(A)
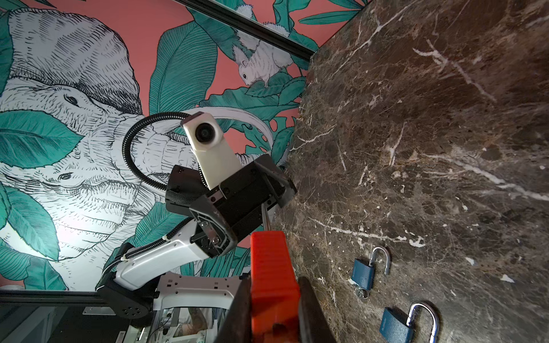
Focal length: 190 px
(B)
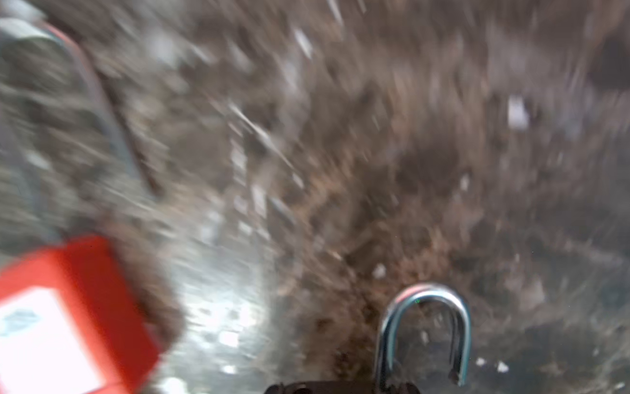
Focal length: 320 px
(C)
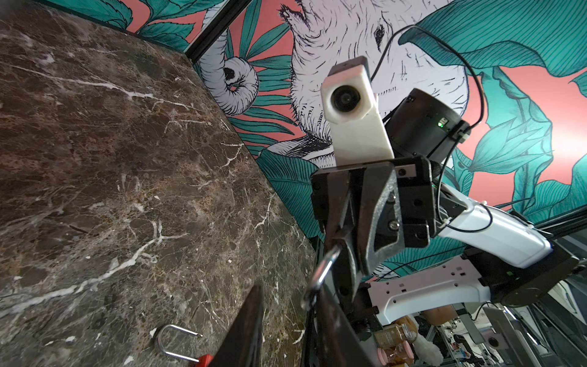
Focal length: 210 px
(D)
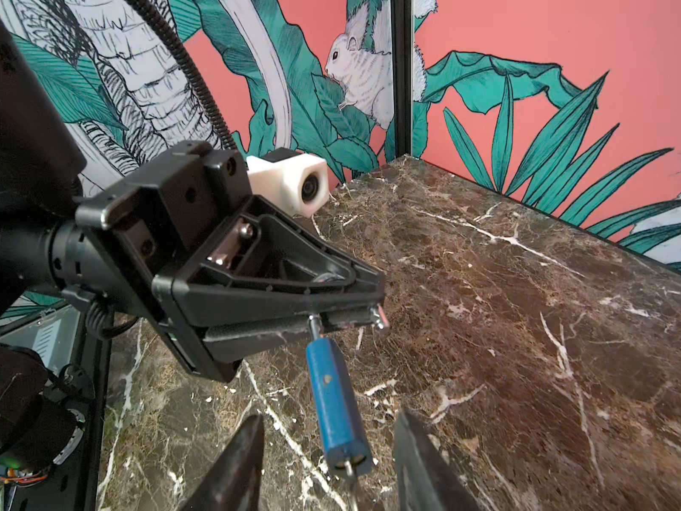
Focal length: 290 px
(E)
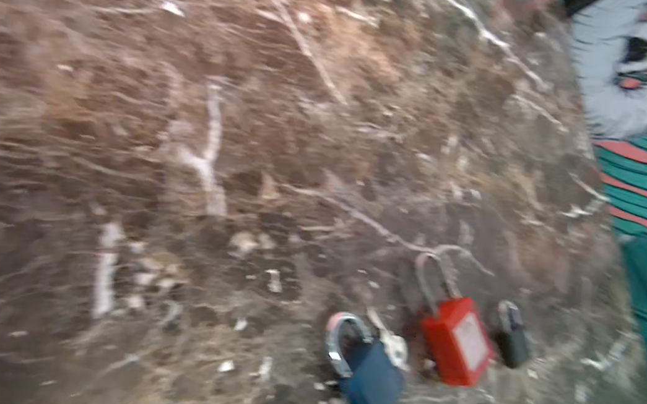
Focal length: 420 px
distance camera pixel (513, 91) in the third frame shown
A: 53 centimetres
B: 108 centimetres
A
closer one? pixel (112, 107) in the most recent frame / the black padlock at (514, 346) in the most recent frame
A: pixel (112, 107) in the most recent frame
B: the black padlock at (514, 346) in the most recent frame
A
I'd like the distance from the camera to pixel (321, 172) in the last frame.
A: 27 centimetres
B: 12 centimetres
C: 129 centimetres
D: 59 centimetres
A
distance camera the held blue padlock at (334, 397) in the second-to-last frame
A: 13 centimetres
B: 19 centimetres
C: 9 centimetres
C
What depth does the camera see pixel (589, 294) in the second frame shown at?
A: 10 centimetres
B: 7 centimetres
A
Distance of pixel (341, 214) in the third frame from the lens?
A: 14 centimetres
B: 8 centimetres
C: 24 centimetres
A
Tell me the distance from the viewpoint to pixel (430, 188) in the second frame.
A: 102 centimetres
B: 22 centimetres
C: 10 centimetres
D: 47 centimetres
C
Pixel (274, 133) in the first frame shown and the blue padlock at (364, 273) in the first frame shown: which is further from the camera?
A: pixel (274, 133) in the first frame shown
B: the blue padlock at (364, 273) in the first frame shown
A
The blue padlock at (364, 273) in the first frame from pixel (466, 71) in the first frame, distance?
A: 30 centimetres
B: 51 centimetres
A
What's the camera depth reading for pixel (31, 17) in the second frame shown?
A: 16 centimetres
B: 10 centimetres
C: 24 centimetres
B
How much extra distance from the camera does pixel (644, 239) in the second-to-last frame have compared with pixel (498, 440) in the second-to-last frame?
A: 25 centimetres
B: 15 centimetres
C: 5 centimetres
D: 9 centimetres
B
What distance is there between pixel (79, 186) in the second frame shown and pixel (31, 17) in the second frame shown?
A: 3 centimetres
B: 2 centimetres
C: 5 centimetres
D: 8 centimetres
C
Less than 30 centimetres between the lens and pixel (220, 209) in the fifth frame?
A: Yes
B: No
A
